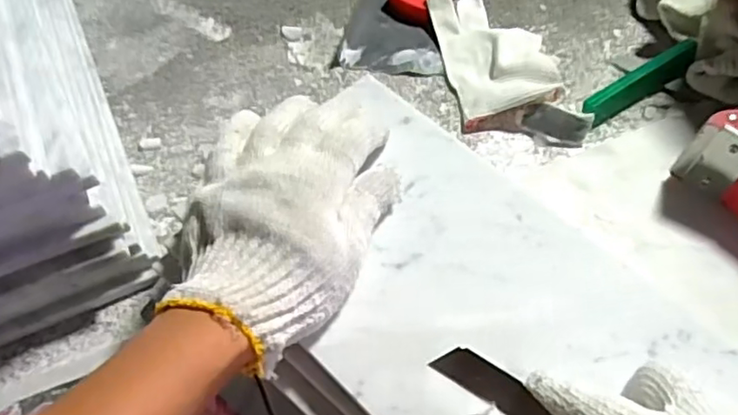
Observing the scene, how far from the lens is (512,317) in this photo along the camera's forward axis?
1.023ft

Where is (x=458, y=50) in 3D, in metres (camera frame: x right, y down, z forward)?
(0.078, -0.135, 0.545)

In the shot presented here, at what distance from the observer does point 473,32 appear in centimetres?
54.8

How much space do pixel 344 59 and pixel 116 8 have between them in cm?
22.4

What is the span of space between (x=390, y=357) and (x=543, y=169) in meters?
0.23

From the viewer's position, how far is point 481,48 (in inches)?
21.19

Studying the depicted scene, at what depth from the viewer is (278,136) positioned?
1.130 feet

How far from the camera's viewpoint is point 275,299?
0.28m

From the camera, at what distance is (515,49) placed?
519mm

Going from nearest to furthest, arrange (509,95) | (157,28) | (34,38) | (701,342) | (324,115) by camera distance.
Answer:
(701,342), (324,115), (34,38), (509,95), (157,28)

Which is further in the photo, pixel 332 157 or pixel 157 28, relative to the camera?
pixel 157 28

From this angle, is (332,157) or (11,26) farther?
(11,26)

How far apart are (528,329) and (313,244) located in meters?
0.12

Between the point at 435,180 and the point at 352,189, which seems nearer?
the point at 352,189

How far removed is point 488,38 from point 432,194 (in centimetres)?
23.8

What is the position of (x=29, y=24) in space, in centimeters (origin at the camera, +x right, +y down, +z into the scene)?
(-21.6, -11.6, 41.6)

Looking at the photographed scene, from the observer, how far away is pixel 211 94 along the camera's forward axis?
1.751 feet

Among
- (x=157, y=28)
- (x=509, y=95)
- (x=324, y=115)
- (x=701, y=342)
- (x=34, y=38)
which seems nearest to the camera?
(x=701, y=342)

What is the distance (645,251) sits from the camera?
40.5 centimetres

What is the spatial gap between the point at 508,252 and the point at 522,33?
0.892ft

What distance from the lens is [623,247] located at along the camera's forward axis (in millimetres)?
405

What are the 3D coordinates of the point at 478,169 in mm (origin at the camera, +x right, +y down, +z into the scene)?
(65, -22, 367)

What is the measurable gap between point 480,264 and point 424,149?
3.29 inches
